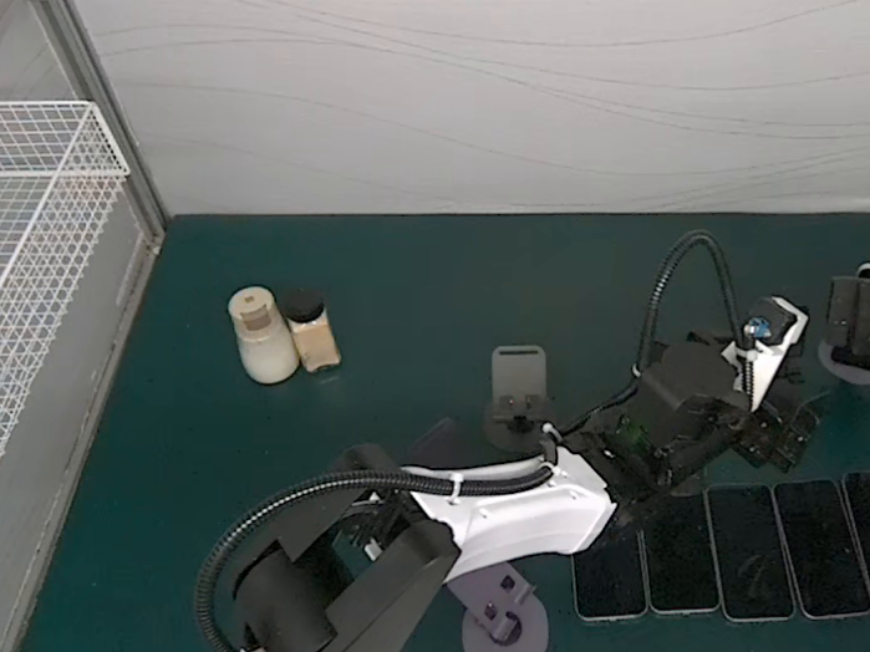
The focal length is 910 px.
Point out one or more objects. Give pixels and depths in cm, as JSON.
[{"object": "phone with cracked screen", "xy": [815, 520], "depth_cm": 95.3}, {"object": "small brown bottle", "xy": [309, 320], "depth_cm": 101.0}, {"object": "cream plastic bottle", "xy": [269, 353], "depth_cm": 105.3}, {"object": "black folding phone stand", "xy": [671, 378], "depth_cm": 67.6}]
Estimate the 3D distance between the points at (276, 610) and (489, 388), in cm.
48.1
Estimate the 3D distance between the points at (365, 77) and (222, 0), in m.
0.18
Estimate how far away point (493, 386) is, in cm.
97.2
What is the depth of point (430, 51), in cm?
108.9
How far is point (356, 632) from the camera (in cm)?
48.5
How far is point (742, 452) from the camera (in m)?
0.80
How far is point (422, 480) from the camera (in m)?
0.55
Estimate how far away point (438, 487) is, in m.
0.55
